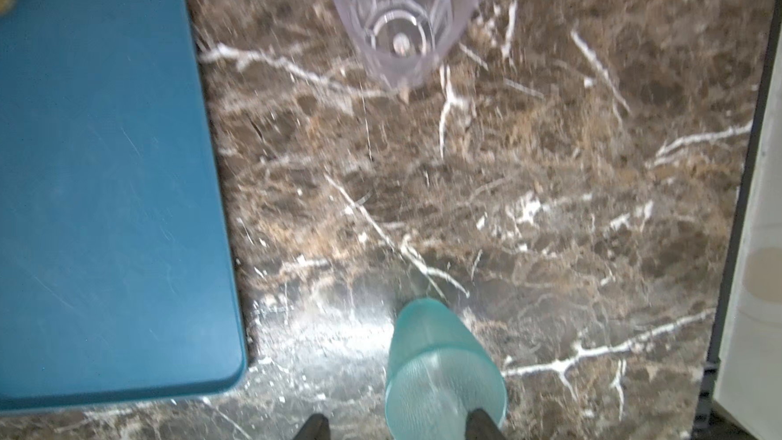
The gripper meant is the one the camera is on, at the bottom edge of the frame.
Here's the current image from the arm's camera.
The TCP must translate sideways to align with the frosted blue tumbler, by 3.0 centimetres to the right.
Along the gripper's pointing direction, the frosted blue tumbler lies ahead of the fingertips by 6.9 centimetres.
